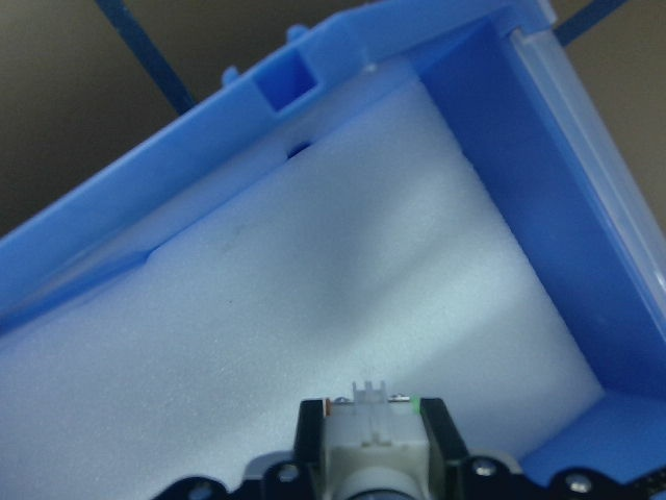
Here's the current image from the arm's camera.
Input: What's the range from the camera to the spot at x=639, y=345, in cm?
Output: 20.0 cm
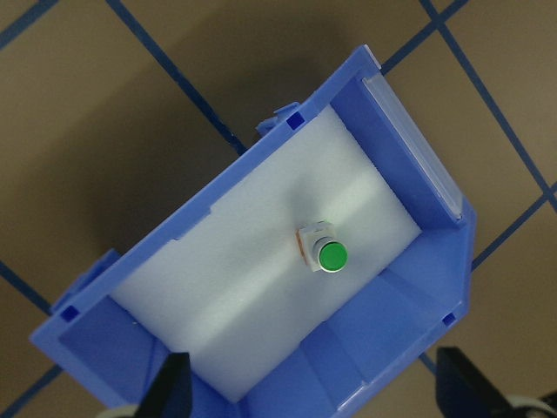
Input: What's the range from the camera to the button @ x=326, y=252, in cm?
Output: 36.0 cm
